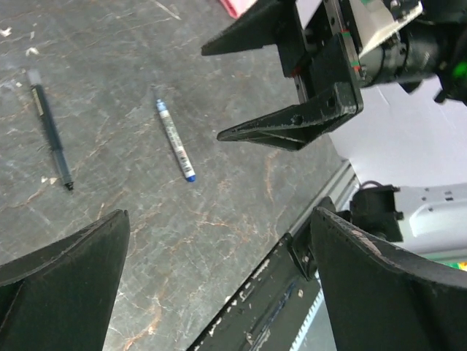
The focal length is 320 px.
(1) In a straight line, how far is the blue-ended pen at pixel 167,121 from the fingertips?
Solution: 259 mm
